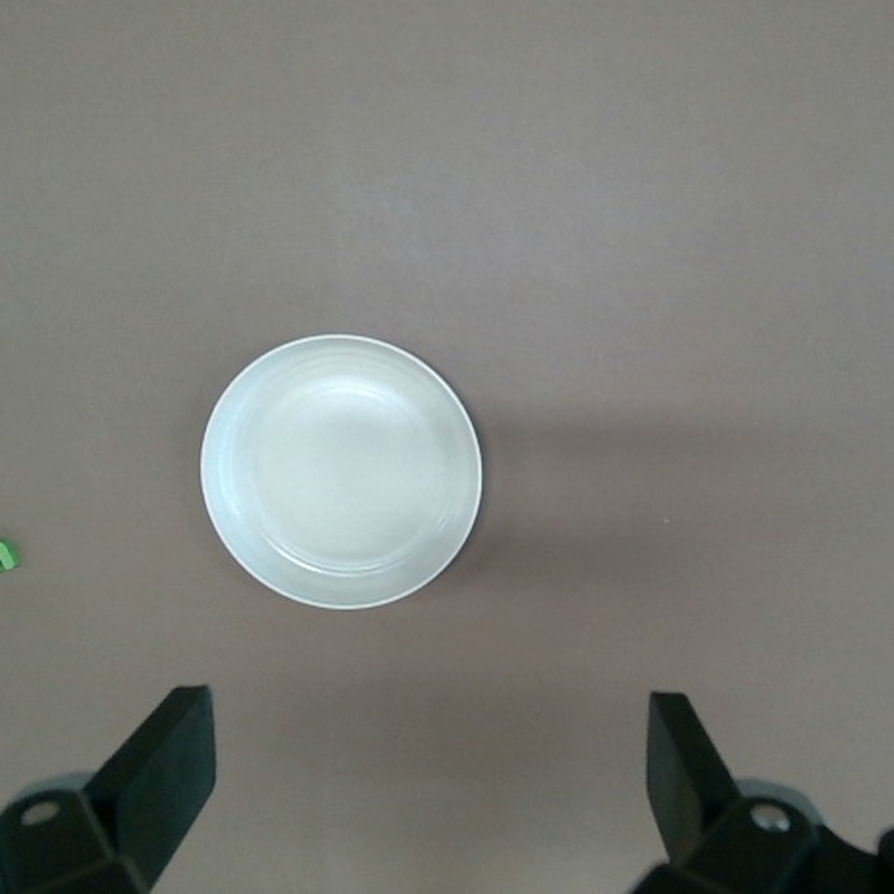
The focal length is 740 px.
Looking down the gripper's axis, the fingertips are behind the beige plate at pixel (340,468) by 0.383 metres.
